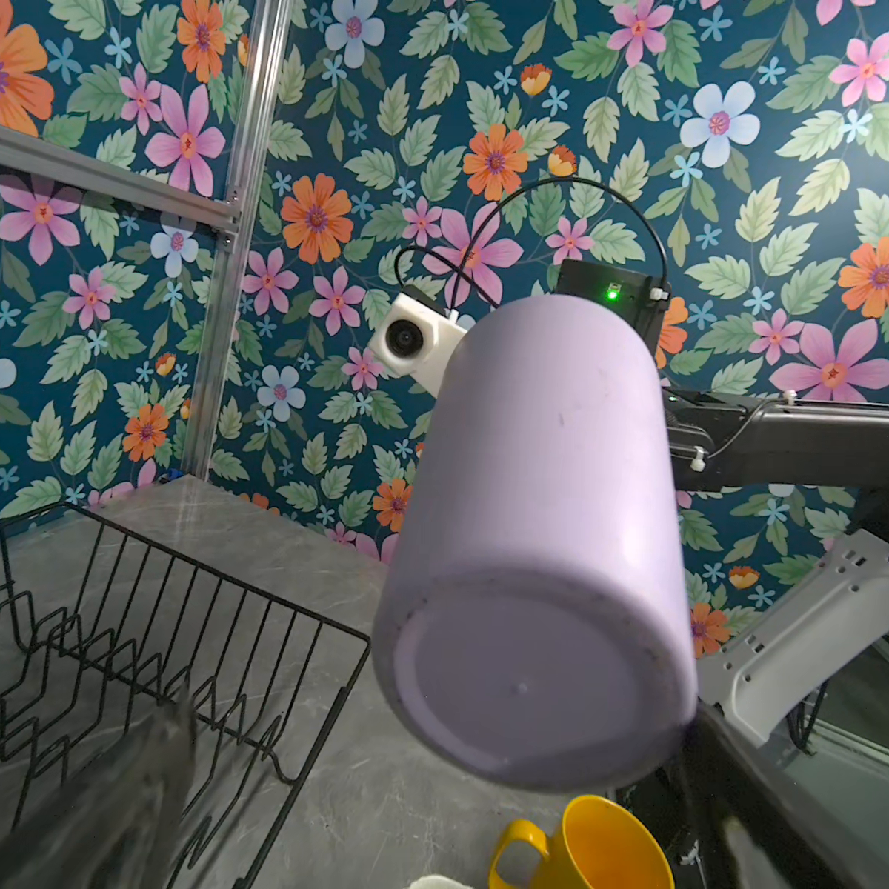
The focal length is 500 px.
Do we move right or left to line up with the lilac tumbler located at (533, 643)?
Right
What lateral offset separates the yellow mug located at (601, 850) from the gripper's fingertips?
5.2 in right
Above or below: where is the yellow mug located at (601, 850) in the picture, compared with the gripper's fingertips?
Below
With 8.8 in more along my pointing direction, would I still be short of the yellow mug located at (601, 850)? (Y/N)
N
